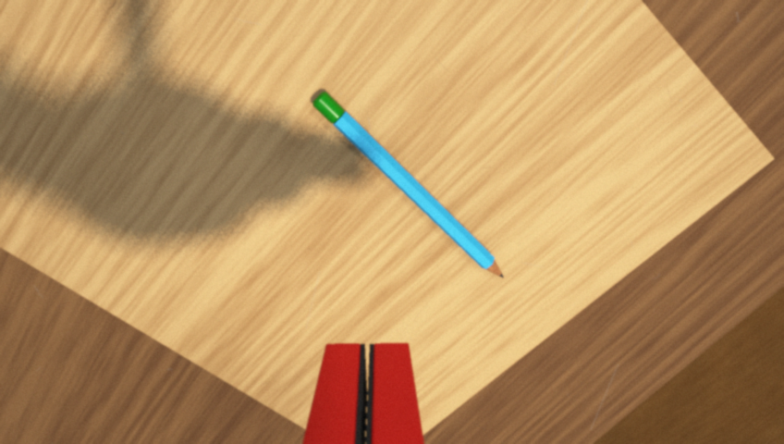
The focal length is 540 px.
### The pencil sits on which side of the fingers, left or right?
Right

### to reach the point at (99,252) do the jaws go right? (yes/no)
No

### Looking down the gripper's axis, how far ahead of the tips is the point at (99,252)? [cm]
12.5 centimeters

### How far away along the pointing direction is the pencil from the gripper fingertips? [cm]
12.1 centimeters

### Describe the move, relative to the hand, that would put the fingertips at the point at (594,410). [cm]
12.4 centimeters right / 16.1 centimeters down / 11.9 centimeters forward

